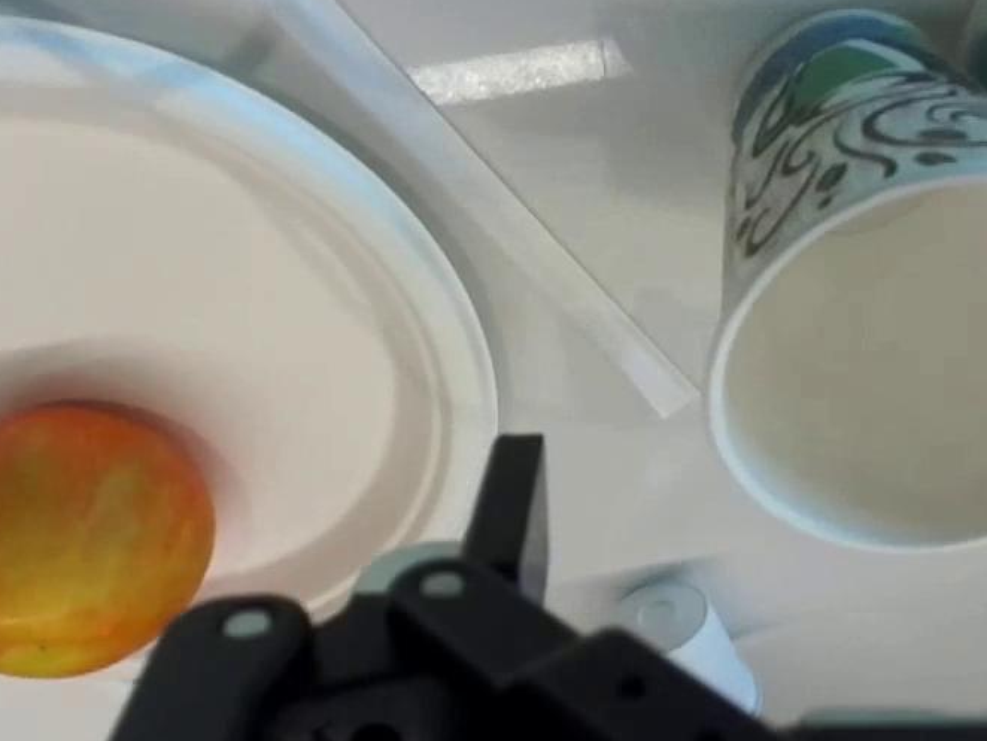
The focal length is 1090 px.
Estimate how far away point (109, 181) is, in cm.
27.7
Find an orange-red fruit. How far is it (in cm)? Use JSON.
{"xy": [60, 527], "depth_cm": 28.1}
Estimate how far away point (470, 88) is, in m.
0.274
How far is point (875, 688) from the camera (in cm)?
43.9
